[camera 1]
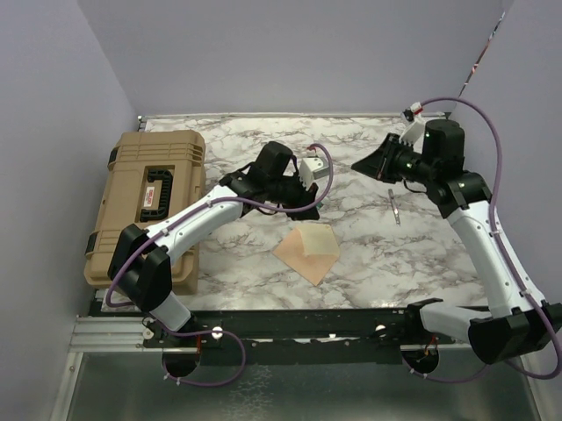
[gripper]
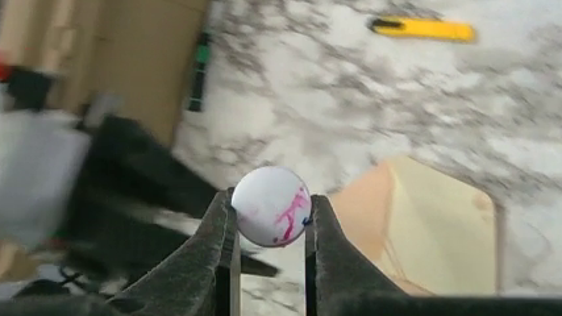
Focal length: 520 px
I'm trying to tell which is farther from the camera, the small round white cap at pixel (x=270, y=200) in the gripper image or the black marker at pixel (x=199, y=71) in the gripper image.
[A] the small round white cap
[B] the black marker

B

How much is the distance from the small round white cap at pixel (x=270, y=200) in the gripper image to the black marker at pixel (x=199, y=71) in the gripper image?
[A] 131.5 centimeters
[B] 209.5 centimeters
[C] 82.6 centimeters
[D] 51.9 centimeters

D

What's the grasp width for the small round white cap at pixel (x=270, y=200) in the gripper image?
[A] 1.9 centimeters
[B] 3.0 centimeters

A

